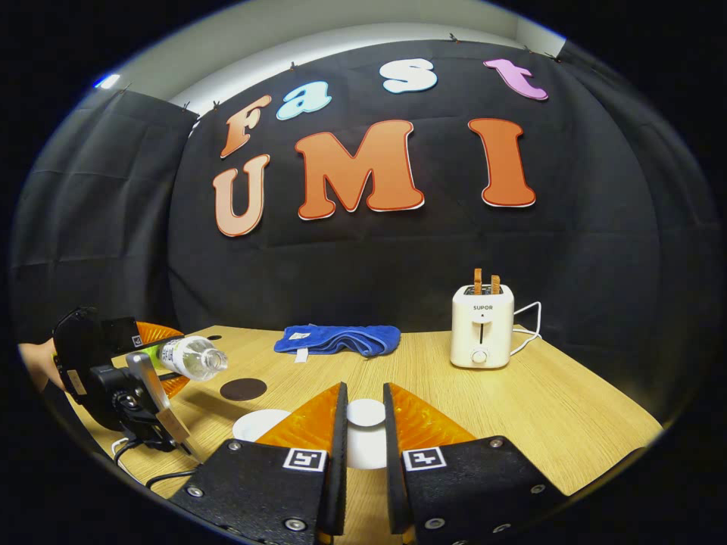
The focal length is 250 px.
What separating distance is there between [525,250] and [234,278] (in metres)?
0.88

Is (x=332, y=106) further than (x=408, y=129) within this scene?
Yes

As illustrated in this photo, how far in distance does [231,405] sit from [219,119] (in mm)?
1325

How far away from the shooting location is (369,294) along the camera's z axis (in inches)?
25.14

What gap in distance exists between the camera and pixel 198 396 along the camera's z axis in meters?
0.31

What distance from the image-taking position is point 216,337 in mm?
668

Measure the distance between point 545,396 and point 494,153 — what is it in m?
0.59

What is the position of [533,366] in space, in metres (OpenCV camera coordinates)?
(0.310, 0.191, 0.326)

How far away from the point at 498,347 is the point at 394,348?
0.828ft

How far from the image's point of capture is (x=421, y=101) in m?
0.52

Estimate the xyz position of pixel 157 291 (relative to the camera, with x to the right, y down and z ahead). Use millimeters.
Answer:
(-892, 83, 761)

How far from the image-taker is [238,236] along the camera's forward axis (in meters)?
0.73

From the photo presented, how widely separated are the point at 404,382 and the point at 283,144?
0.83 metres

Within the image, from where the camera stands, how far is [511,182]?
0.47 m

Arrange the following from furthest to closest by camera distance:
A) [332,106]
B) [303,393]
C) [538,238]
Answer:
[332,106]
[538,238]
[303,393]

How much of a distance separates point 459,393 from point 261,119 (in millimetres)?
1126

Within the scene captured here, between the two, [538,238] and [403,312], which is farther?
[403,312]

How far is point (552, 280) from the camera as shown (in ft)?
1.55

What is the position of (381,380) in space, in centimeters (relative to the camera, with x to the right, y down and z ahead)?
(3.3, 22.0, 39.4)

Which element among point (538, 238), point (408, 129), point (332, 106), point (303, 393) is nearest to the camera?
point (303, 393)

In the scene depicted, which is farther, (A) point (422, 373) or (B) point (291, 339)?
(B) point (291, 339)

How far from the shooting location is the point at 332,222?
0.64 metres

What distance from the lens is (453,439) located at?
0.08 m
